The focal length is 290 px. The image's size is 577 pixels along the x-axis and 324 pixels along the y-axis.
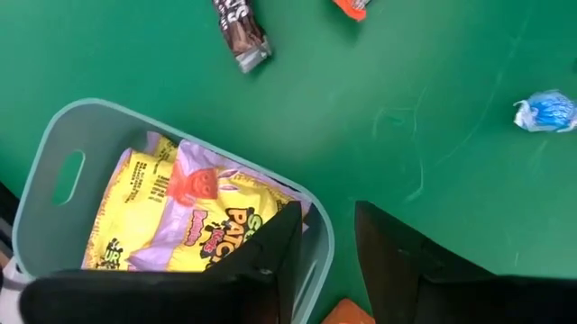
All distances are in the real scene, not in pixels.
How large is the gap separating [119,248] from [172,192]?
1.78 inches

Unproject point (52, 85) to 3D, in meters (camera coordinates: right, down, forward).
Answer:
(-0.176, -0.059, 0.214)

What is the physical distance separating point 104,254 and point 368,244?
0.15m

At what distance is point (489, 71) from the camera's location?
17.4cm

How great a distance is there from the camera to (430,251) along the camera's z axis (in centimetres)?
6.6

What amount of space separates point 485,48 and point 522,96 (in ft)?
0.12

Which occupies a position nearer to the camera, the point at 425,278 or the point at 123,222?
the point at 425,278

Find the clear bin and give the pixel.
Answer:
(50, 153)

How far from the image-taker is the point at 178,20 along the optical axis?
0.20 metres

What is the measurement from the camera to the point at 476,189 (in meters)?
0.18

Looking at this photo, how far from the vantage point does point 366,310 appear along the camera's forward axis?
0.19 metres

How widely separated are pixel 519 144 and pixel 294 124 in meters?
0.14

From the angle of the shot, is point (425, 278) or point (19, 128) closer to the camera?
point (425, 278)

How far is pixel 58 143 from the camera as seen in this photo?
0.15 meters

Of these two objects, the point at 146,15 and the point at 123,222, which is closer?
the point at 123,222

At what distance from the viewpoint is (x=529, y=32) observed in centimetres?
17.0

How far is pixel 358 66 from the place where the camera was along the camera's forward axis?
7.24 inches

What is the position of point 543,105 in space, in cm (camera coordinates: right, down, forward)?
(13.5, -3.2, 15.4)
